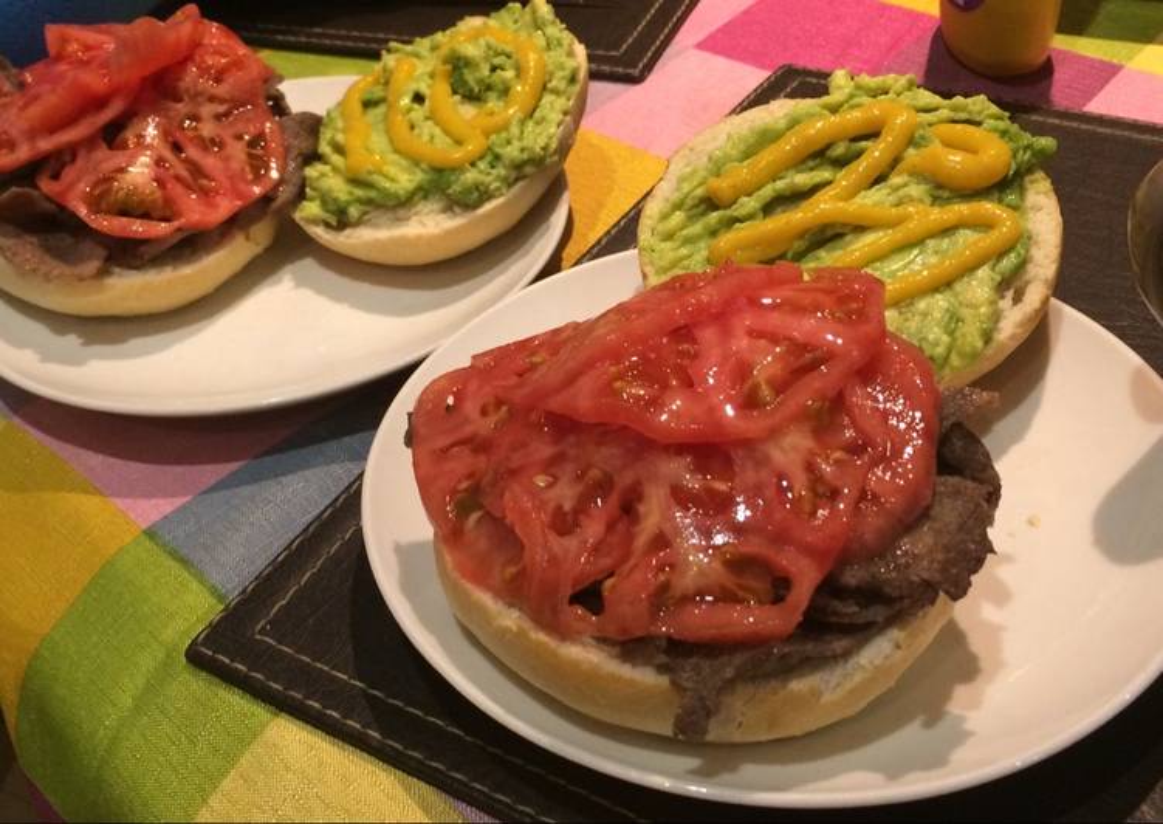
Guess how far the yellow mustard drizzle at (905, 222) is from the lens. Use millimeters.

about 419 mm

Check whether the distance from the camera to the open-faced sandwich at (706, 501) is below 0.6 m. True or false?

true

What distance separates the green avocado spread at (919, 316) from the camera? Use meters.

about 0.404 m

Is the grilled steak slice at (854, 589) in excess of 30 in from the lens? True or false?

false

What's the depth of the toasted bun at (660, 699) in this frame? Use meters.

about 0.340 m

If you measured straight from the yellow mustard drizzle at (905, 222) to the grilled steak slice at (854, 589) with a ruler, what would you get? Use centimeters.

about 12.0 cm

